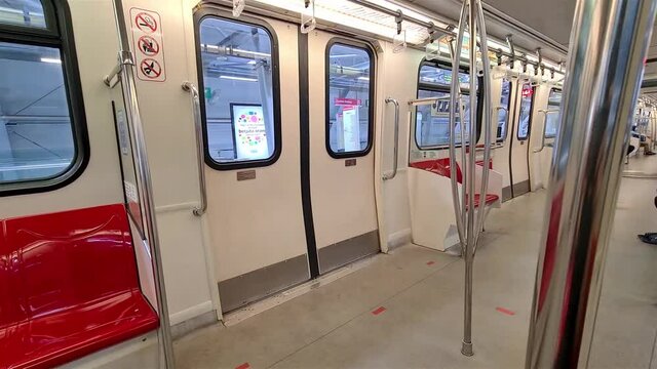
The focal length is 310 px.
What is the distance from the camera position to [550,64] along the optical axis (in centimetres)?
481

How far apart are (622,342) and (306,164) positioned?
2.49 m

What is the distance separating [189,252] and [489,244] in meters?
3.22

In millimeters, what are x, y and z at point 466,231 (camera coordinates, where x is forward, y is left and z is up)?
(1770, -777, -263)

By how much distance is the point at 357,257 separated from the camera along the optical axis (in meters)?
3.31

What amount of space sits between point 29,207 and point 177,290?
931 millimetres

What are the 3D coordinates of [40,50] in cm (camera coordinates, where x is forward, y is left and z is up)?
(162, 149, 69)

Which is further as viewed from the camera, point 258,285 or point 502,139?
point 502,139

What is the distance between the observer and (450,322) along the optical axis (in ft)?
7.23

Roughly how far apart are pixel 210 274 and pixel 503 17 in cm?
248

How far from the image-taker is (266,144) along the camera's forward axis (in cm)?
261

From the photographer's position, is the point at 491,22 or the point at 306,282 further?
the point at 306,282

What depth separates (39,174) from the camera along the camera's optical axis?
1.65 metres

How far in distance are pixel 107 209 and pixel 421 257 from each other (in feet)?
9.17

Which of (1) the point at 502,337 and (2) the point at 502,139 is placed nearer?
(1) the point at 502,337

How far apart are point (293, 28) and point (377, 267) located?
2.31 m

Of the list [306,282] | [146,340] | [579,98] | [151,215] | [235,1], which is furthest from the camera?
[306,282]

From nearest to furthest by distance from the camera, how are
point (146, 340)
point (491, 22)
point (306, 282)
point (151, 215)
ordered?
point (151, 215) < point (146, 340) < point (491, 22) < point (306, 282)

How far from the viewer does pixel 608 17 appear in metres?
0.24

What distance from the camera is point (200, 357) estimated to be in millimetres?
1935

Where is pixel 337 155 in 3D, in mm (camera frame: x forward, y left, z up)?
(3068, -85, 286)

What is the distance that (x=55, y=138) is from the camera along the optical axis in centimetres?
171

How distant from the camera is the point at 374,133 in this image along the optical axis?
10.9 ft
